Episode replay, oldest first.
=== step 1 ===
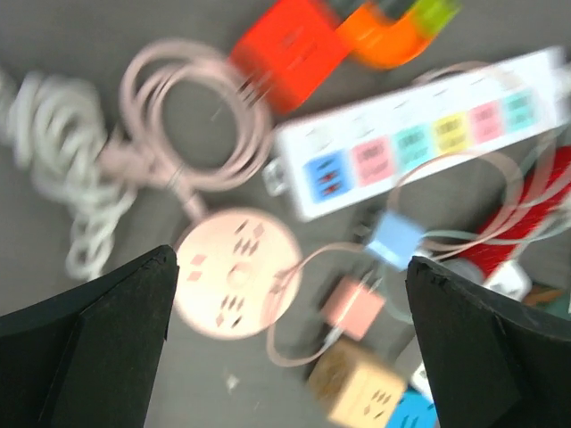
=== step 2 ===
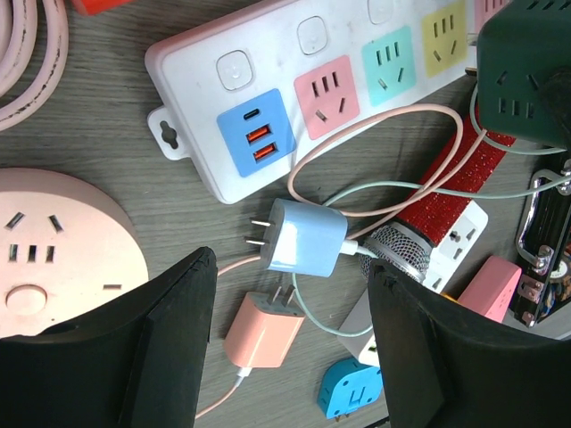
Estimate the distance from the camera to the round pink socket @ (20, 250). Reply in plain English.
I'd estimate 16.0 centimetres.
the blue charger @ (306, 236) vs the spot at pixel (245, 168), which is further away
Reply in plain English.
The blue charger @ (306, 236) is the more distant one.
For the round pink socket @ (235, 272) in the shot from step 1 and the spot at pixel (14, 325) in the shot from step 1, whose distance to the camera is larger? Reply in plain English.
Looks like the round pink socket @ (235, 272) in the shot from step 1.
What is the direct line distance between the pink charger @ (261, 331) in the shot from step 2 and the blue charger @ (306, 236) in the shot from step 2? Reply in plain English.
Close to 7.1 centimetres.
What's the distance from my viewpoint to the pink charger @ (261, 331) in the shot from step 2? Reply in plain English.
24.8 centimetres.
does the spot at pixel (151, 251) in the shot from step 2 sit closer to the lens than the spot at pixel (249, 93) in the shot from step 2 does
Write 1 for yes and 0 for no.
0
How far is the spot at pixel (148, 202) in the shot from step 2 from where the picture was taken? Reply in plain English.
Roughly 20.7 centimetres from the viewpoint.
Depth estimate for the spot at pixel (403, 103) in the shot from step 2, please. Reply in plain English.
The spot at pixel (403, 103) in the shot from step 2 sits about 22.2 centimetres away.
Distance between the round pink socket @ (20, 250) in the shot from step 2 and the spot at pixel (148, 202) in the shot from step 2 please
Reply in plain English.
It's about 6.2 centimetres.
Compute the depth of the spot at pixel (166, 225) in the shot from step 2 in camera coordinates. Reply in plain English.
Approximately 21.7 centimetres.
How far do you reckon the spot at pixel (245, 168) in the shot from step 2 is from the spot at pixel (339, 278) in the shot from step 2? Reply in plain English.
About 14.8 centimetres.
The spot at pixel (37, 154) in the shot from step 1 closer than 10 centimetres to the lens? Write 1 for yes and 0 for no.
0
